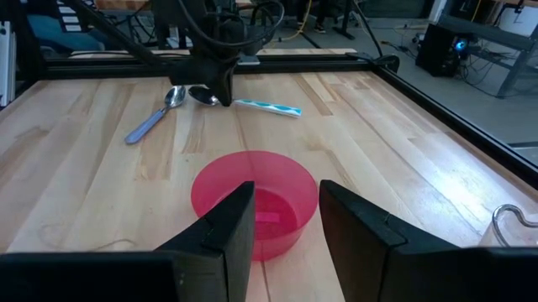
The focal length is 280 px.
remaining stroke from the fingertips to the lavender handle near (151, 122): 31 centimetres
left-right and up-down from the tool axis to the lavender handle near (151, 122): left: 19 centimetres; down: 5 centimetres
